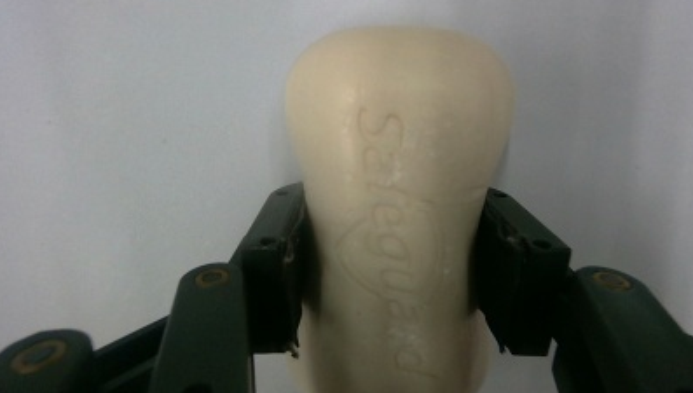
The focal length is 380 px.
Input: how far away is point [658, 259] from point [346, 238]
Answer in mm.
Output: ~102 mm
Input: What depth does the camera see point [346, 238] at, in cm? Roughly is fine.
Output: ~7 cm
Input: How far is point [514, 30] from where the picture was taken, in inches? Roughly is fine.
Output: ~4 in
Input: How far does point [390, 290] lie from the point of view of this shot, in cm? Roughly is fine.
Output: ~7 cm
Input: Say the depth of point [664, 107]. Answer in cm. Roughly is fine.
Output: ~10 cm
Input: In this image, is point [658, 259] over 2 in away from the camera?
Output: yep
